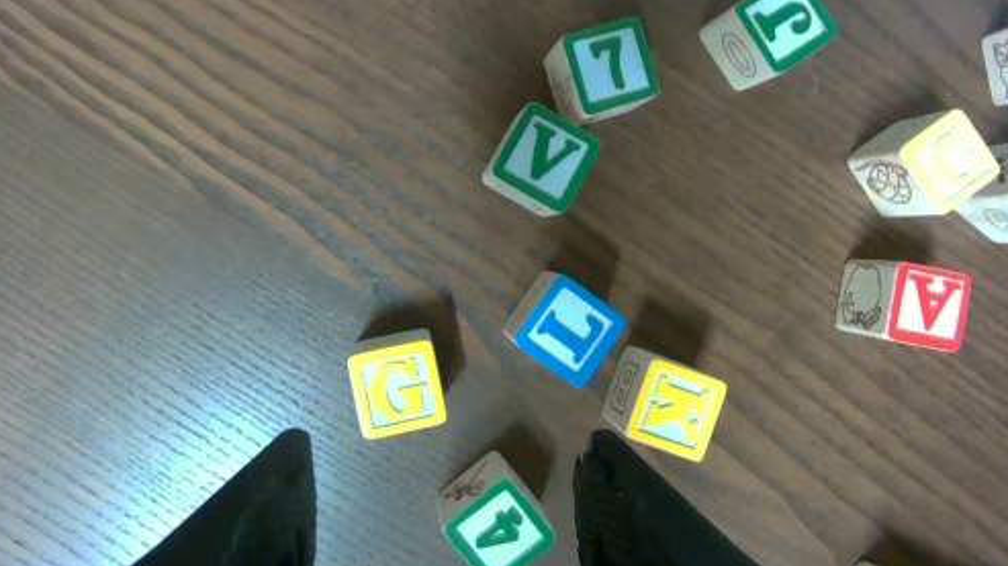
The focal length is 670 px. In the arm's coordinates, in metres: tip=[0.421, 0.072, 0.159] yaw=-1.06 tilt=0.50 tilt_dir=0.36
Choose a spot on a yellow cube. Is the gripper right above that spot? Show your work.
Yellow cube: at (391, 362)
Spot straight below the gripper: (405, 344)
Gap right in the image ≈ -0.005 m
Gap up in the image ≈ -0.006 m
Image right, in the arm's axes = (cos(yaw), sin(yaw)) = (cos(-1.06), sin(-1.06)) = (0.489, -0.872)
Image up, in the arm's axes = (-sin(yaw), cos(yaw)) = (0.872, 0.489)
Move = gap right * image right + gap up * image up = -0.005 * (0.489, -0.872) + (-0.006) * (0.872, 0.489) = (-0.008, 0.001) m
New position = tip + move = (0.421, 0.072) + (-0.008, 0.001) = (0.413, 0.073) m
Length of the move = sqrt((-0.008)^2 + 0.001^2) = 0.008 m
Lined up (within 0.02 m)? 0.008 < 0.02, so yes
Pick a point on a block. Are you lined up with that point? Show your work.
Block: at (773, 29)
Spot straight below the gripper: (405, 344)
Gap right in the image ≈ 0.133 m
Gap up in the image ≈ 0.114 m
Image right, in the arm's axes = (cos(yaw), sin(yaw)) = (cos(-1.06), sin(-1.06)) = (0.489, -0.872)
Image up, in the arm's axes = (-sin(yaw), cos(yaw)) = (0.872, 0.489)
Move = gap right * image right + gap up * image up = 0.133 * (0.489, -0.872) + 0.114 * (0.872, 0.489) = (0.164, -0.060) m
New position = tip + move = (0.421, 0.072) + (0.164, -0.060) = (0.585, 0.012) m
Length of the move = sqrt(0.164^2 + (-0.060)^2) = 0.175 m
Lined up (within 0.02 m)? 0.175 >= 0.02, so no
